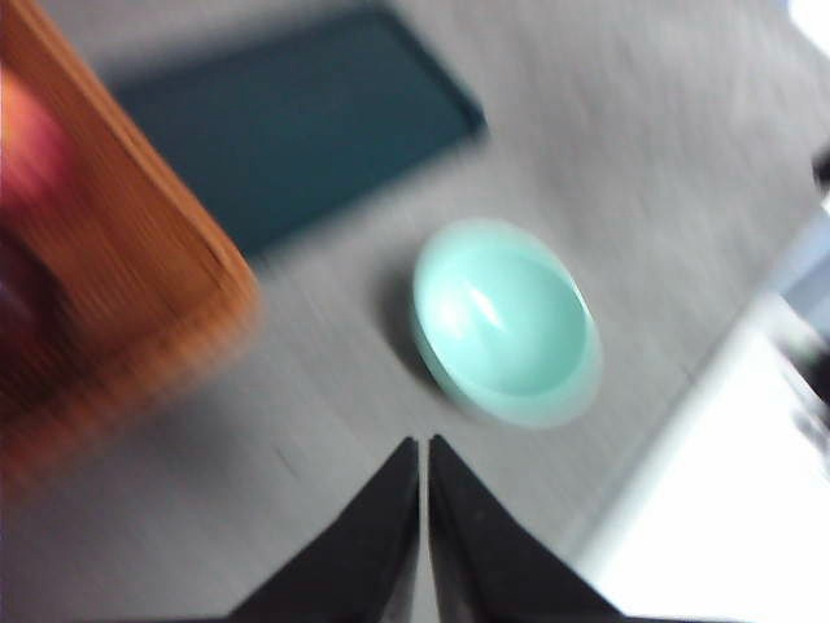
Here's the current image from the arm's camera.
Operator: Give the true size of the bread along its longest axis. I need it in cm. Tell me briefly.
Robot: I don't see the bread anywhere in the frame.
Operator: What depth does the camera see the green bowl at, in cm? Tell me briefly.
Robot: Around 42.9 centimetres.
